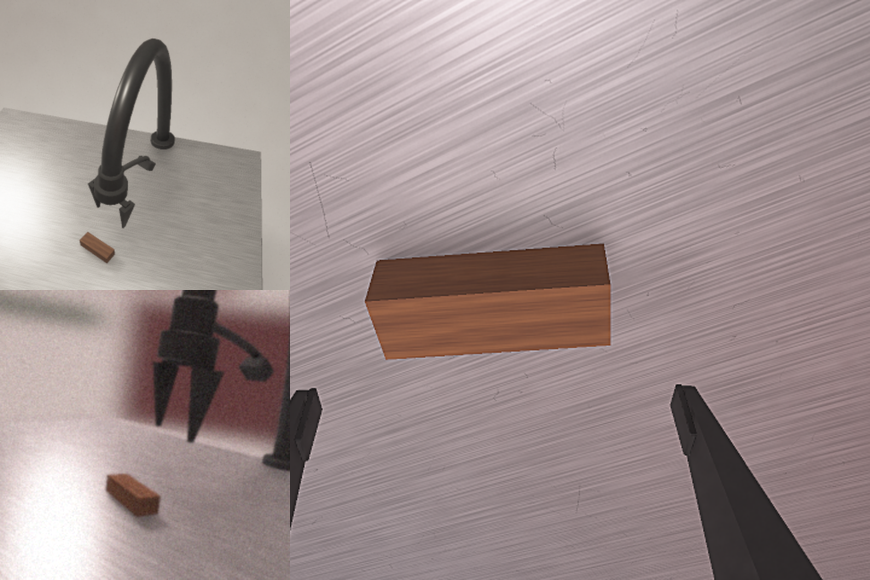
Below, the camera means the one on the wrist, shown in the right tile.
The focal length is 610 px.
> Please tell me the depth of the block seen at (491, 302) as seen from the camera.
It's roughly 23.7 centimetres from the lens.
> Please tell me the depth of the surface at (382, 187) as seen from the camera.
It's roughly 22.8 centimetres from the lens.
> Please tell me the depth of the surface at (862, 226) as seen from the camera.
It's roughly 25.8 centimetres from the lens.
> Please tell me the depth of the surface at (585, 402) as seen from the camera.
It's roughly 32.4 centimetres from the lens.
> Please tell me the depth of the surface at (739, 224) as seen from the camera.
It's roughly 25.3 centimetres from the lens.
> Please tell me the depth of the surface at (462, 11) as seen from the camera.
It's roughly 18.9 centimetres from the lens.
